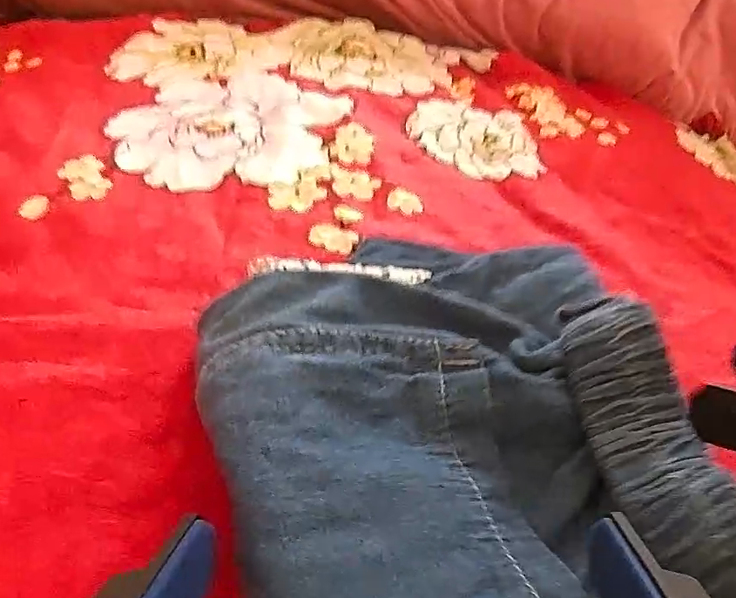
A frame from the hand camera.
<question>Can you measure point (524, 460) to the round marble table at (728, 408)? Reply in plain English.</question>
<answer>I don't see a round marble table.</answer>
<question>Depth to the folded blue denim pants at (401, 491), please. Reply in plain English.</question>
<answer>Seen from the camera, the folded blue denim pants at (401, 491) lies at a depth of 127 mm.</answer>
